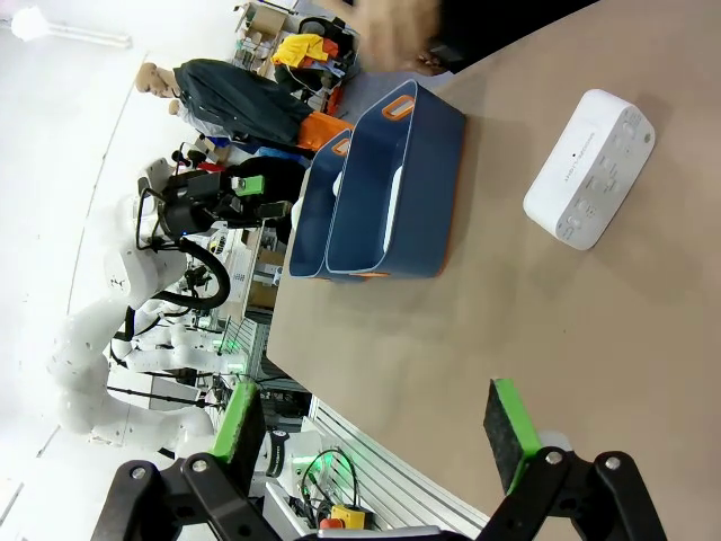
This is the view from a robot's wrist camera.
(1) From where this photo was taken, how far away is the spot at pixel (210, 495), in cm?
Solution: 8.2
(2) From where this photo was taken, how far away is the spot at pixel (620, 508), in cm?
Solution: 6.9
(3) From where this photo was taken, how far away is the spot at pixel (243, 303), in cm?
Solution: 200.8
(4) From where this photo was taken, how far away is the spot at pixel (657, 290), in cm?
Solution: 27.1
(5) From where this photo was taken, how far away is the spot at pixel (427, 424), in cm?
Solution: 49.0
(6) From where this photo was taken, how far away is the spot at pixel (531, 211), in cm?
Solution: 33.0
